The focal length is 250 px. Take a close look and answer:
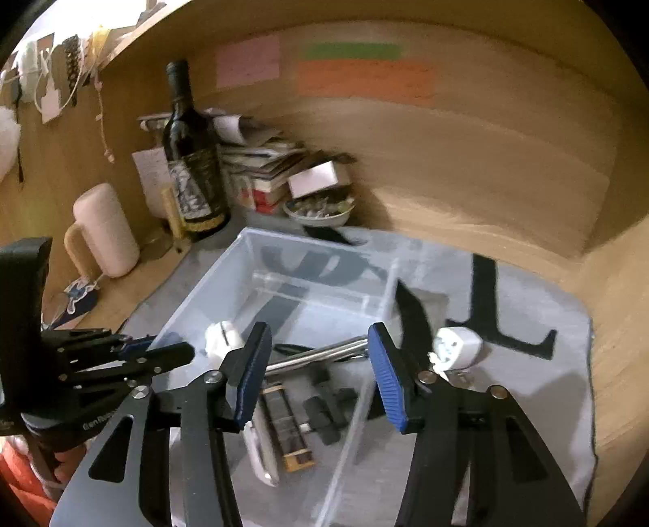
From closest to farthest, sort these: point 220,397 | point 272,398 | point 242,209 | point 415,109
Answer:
point 220,397
point 272,398
point 415,109
point 242,209

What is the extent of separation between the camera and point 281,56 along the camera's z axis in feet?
0.958

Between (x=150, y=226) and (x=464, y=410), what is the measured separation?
543 millimetres

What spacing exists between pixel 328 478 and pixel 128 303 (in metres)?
0.343

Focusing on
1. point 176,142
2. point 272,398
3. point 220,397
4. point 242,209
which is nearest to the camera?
point 220,397

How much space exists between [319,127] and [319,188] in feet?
0.377

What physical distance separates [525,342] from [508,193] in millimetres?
212

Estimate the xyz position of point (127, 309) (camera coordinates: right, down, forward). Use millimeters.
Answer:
(-275, 59, 282)

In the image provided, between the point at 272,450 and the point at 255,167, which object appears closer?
the point at 272,450

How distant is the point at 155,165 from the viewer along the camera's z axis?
1.125ft

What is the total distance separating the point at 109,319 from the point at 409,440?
400mm

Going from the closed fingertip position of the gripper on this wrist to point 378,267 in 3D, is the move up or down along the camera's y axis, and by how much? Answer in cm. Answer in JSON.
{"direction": "up", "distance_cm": 3.7}

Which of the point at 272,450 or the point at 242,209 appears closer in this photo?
the point at 272,450

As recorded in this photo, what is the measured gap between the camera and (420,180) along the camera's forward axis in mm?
339

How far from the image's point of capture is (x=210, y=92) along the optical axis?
0.378 meters

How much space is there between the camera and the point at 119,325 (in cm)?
25.9

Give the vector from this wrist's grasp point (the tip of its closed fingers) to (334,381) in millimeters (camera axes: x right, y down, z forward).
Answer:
(14, 66, 81)

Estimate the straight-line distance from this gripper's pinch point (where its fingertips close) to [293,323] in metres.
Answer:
0.134

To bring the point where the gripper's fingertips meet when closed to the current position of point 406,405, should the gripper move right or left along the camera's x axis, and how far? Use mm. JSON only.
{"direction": "right", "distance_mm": 27}

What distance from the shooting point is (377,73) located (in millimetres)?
262

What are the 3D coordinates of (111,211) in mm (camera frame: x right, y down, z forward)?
(-316, -88, 280)

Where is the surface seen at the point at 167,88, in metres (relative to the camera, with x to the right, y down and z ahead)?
(-0.295, -0.354, 0.329)

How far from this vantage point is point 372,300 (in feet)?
0.846

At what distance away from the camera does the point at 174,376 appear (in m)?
0.205

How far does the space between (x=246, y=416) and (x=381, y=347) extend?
60 millimetres

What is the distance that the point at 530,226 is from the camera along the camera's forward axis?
0.282 m
